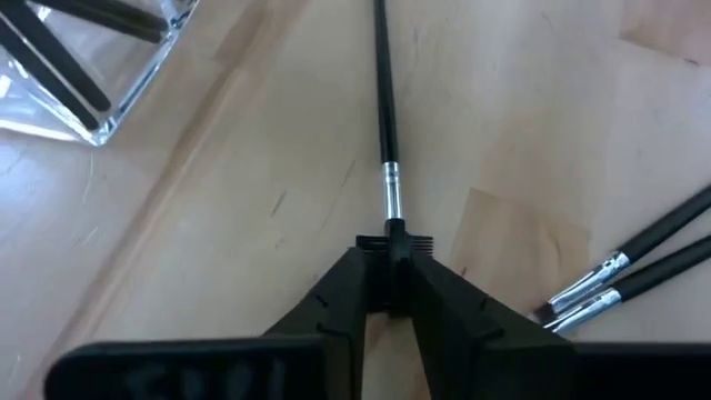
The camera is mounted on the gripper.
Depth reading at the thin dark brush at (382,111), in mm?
131
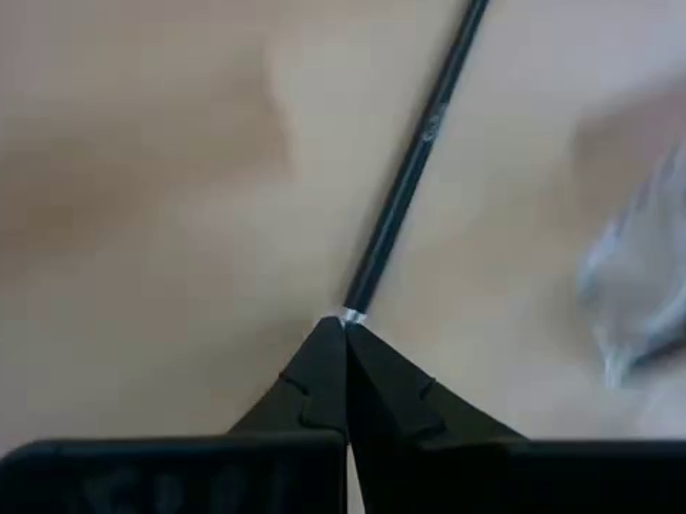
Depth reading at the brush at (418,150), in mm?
113
